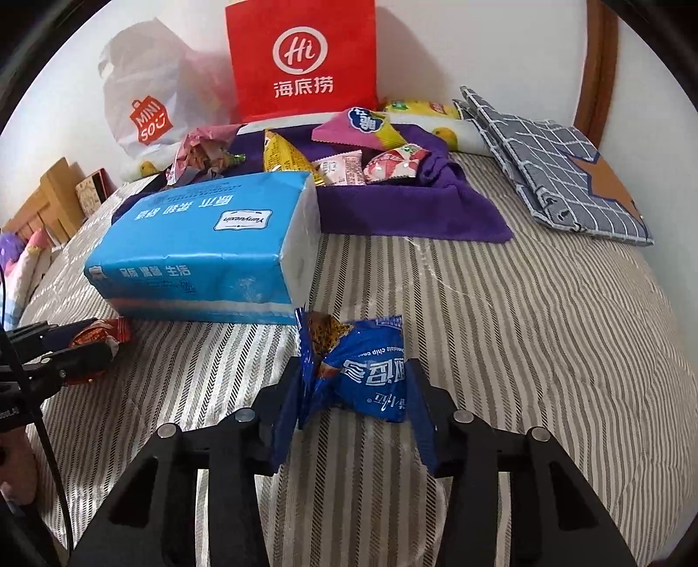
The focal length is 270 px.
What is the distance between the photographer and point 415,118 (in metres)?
0.310

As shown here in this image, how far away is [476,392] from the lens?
0.387ft

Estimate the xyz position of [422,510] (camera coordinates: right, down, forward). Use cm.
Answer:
(2.9, 9.0, 8.4)

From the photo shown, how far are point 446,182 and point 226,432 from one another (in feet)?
0.674

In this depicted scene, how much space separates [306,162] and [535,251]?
0.204 metres

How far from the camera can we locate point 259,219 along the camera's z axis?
11.6cm

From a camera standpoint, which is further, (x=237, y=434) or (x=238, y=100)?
(x=238, y=100)

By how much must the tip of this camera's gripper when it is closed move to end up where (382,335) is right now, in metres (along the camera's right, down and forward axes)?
(0.011, -0.019, -0.011)

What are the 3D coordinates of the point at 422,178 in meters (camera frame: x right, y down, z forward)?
(0.056, -0.097, 0.201)

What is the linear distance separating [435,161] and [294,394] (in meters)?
0.214

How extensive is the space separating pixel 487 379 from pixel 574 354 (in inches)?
2.81

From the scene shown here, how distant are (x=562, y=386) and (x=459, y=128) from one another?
0.352m

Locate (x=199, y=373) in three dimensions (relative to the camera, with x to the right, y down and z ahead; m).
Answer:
(-0.085, 0.042, 0.126)

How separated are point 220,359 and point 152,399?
0.173 ft

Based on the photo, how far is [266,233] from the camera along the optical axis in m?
0.111

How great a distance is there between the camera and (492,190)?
257mm

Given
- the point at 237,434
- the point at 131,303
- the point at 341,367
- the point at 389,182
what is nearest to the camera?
the point at 237,434

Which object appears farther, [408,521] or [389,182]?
[389,182]

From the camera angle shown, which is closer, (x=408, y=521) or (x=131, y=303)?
(x=408, y=521)

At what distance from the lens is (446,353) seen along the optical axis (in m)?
0.134

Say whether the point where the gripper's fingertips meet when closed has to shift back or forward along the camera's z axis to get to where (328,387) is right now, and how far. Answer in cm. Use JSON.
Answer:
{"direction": "back", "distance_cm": 1.8}

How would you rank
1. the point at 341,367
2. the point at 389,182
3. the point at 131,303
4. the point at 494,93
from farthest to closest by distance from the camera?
the point at 494,93, the point at 389,182, the point at 131,303, the point at 341,367

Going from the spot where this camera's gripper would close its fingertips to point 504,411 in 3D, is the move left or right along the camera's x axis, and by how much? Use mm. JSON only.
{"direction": "right", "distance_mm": 73}

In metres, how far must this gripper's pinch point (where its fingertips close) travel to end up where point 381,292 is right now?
0.054

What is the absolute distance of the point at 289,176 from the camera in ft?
0.483

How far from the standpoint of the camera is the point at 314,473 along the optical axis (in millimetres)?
97

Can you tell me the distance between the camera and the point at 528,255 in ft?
0.602
